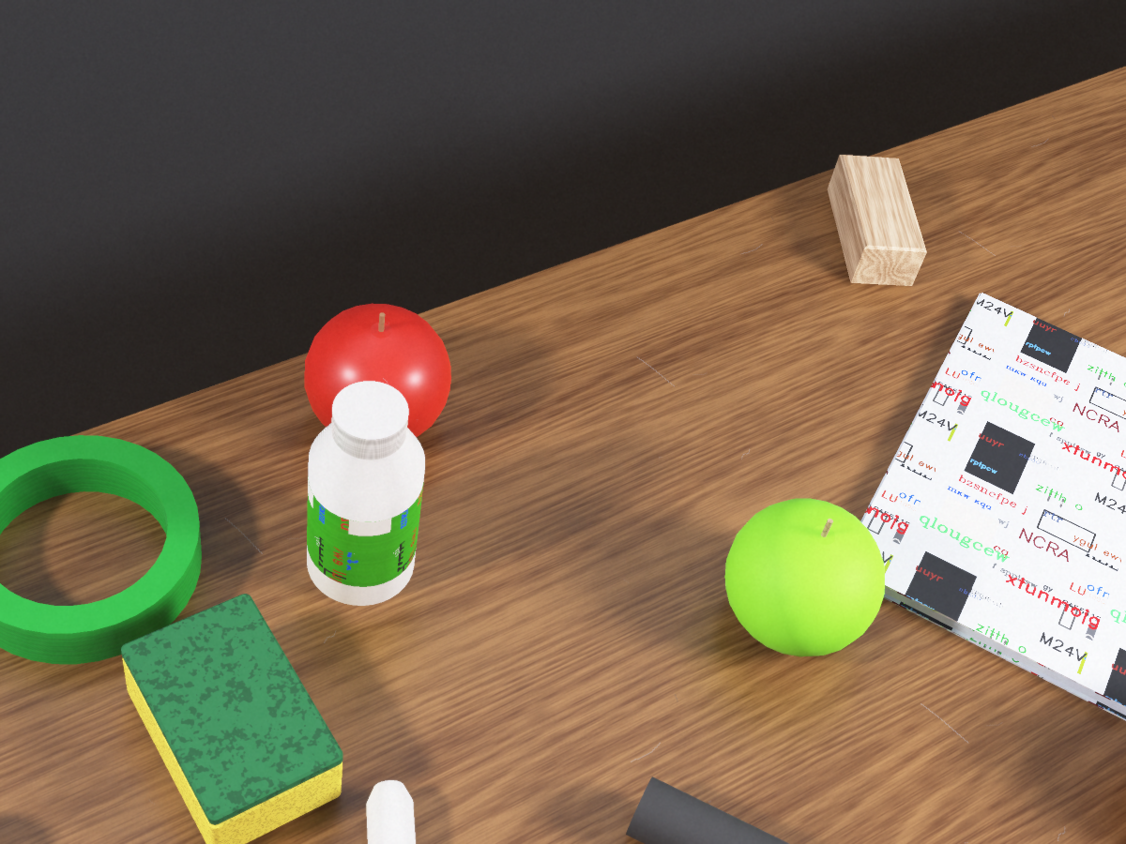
Query: I want to know how far the sponge seen at (233, 722) is from the camera.
Result: Roughly 59.5 cm.
Query: I want to know how far the bottle seen at (364, 497) is from the camera.
Result: Roughly 61.9 cm.
Query: I want to know how far the block seen at (875, 220) is from the camera.
Result: Roughly 84.3 cm.
Query: I want to know how far point (60, 628) is from the camera.
Result: Roughly 62.3 cm.
Query: I want to know how far point (899, 535) is from the camera.
Result: Roughly 73.1 cm.
